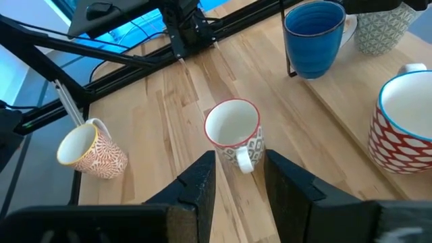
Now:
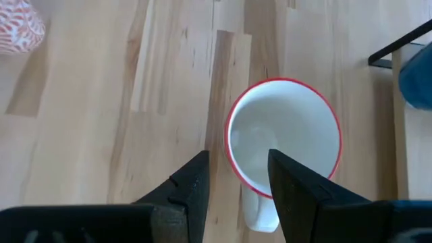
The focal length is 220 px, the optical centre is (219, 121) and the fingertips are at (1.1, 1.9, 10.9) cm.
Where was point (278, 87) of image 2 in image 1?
[225, 108]
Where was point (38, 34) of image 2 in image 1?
[125, 159]
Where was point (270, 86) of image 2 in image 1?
[220, 109]
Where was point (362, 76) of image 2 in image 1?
[291, 84]
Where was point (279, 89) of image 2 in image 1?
[227, 109]
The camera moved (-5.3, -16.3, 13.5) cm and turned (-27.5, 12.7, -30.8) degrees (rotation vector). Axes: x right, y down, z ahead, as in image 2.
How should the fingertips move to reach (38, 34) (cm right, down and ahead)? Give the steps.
In image 1: (125, 159)
Lens distortion: small
Corrected for the turn = (125, 159) rotated by (27.5, -12.7, 30.8) degrees = (72, -31)
Parallax in y = -31 - 34 = -65 px
Pixels from centre = -31 - 121 = -152 px
Depth = (focal length · move down - pixels from centre · move ahead) / parallax = (220 · (-16.3) - (-152) · 13.5) / (-65) = (-3586 - (-2052)) / (-65) = -1534 / (-65) = 23.6 cm
Right of the camera ≈ -19.7 cm
Down from the camera ≈ -9.6 cm
From the fingertips = (right, down, depth) - fingertips = (-19.7, -9.6, 23.6) - (1.1, 1.9, 10.9) = (-20.8, -11.5, 12.7) cm
Would the fingertips close on that exact spot? no
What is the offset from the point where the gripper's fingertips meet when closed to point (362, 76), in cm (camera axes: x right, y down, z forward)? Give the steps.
In image 1: (291, 84)
Lens distortion: small
Corrected for the turn = (291, 84) rotated by (27.5, -12.7, 30.8) degrees = (288, 6)
Parallax in x = 288 - 362 = -74 px
Pixels from centre = 288 - 219 = 69 px
Depth = (focal length · move right - pixels from centre · move ahead) / parallax = (220 · (-5.3) - 69 · 13.5) / (-74) = (-1166 - 931.5) / (-74) = -2097.5 / (-74) = 28.3 cm
Right of the camera ≈ 18.5 cm
Down from the camera ≈ -5.9 cm
From the fingertips = (right, down, depth) - fingertips = (18.5, -5.9, 28.3) - (1.1, 1.9, 10.9) = (17.4, -7.8, 17.4) cm
Would the fingertips close on that exact spot? no
